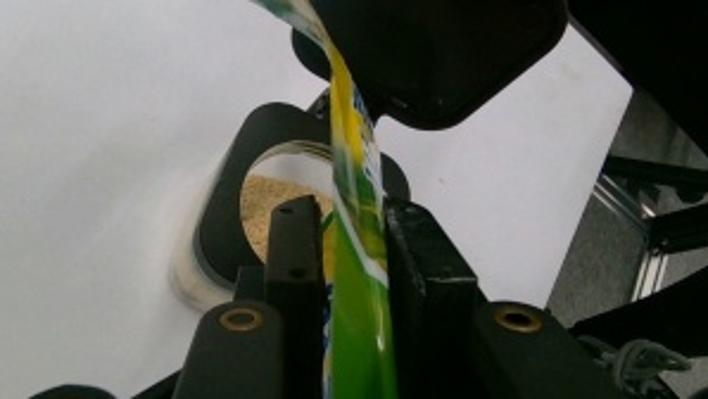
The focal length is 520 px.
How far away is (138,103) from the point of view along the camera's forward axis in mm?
253

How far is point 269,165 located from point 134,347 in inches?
4.10

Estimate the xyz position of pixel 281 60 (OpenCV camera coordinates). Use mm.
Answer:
(-43, -80, 301)

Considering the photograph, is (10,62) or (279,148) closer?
(279,148)

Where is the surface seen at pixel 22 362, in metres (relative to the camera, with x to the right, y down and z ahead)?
(-0.139, 0.068, 0.196)

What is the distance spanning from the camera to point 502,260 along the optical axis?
332 mm

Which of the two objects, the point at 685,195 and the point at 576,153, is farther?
the point at 685,195

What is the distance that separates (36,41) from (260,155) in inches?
5.67

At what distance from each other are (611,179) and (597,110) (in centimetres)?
113.8

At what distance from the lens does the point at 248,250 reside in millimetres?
173

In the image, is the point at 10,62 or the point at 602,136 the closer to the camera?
the point at 10,62

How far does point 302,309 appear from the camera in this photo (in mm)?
82

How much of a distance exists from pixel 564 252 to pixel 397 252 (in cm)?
29.8

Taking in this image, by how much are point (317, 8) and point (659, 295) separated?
41.8 centimetres

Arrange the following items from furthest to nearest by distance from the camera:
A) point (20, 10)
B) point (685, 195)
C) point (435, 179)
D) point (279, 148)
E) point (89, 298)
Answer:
point (685, 195)
point (435, 179)
point (20, 10)
point (89, 298)
point (279, 148)

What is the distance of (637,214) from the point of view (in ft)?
4.740

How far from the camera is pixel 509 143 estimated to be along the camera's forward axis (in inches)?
14.29

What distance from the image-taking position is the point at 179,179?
0.826 feet

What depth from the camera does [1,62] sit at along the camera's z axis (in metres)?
0.227

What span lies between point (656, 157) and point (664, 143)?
0.066 meters

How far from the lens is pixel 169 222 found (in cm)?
24.3

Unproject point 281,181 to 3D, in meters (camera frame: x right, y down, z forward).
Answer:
(-0.030, -0.007, 0.211)

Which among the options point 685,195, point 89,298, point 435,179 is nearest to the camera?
point 89,298
